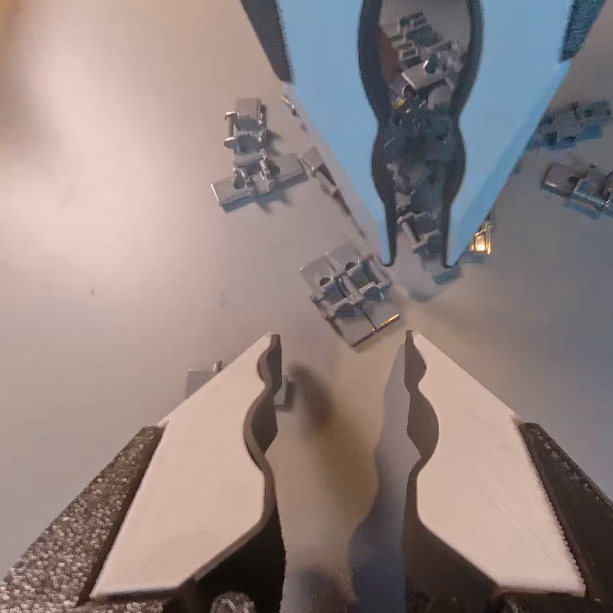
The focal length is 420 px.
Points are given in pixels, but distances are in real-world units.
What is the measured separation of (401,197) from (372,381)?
0.254ft

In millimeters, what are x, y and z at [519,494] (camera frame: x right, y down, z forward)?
(40, 35, 68)

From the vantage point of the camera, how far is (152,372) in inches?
6.53

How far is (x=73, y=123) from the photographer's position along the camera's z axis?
0.716ft

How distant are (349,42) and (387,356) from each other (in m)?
0.095

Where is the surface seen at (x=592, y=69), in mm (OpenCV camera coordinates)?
(130, -103, 196)

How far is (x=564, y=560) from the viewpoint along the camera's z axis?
0.182 ft

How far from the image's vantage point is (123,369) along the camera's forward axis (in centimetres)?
16.8

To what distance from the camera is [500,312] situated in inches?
6.18

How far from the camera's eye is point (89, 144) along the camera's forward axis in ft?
0.698

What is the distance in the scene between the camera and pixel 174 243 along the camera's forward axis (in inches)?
7.39

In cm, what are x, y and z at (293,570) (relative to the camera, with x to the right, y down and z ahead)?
(-0.4, 9.1, 13.0)

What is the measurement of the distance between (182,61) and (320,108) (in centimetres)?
13.1

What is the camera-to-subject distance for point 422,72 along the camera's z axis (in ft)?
0.631

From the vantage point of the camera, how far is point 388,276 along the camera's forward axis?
16.9 cm
